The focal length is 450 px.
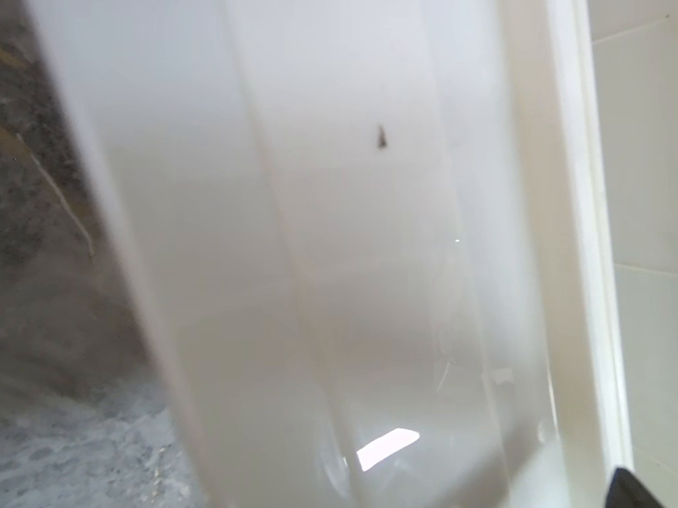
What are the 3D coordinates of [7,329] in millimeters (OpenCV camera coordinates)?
(-76, 16, 130)

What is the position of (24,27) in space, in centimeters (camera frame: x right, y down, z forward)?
(-7.0, -5.0, 12.3)

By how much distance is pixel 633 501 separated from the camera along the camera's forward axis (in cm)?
7.4

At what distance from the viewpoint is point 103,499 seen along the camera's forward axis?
0.141 m

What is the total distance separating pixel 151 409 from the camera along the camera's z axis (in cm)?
14.2

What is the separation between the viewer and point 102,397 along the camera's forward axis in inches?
5.44

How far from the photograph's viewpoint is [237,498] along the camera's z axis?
13.9 centimetres

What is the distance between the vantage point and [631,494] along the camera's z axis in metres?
0.075

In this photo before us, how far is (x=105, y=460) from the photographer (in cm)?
14.0

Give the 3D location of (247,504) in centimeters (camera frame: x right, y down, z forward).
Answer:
(-2.3, 6.5, 13.8)

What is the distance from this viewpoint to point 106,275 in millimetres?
135

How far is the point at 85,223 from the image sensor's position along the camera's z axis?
132mm
